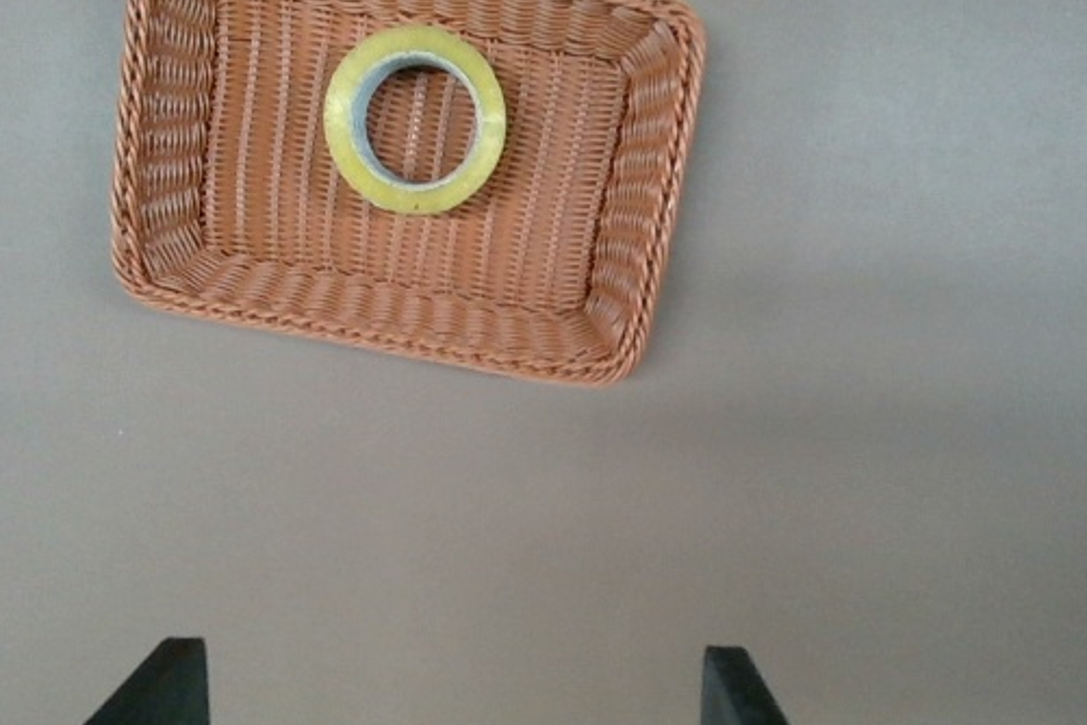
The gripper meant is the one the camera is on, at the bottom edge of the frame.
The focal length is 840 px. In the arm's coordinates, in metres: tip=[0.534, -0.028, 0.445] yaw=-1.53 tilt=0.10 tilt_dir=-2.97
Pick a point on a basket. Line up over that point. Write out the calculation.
Basket: at (398, 309)
Where the gripper would land: (486, 359)
Offset right in the picture ≈ -0.059 m
Offset up in the picture ≈ 0.030 m
Picture right, in the arm's axes = (cos(yaw), sin(yaw)) = (cos(-1.53), sin(-1.53)) = (0.041, -0.999)
Picture up, in the arm's axes = (-sin(yaw), cos(yaw)) = (0.999, 0.041)
Move = offset right * picture right + offset up * picture up = -0.059 * (0.041, -0.999) + 0.030 * (0.999, 0.041) = (0.028, 0.060) m
Target = tip + move = (0.534, -0.028) + (0.028, 0.060) = (0.562, 0.032) m
Length of the move = sqrt(0.028^2 + 0.060^2) = 0.066 m
Already lined up (within 0.02 m)? 0.066 >= 0.02, so no
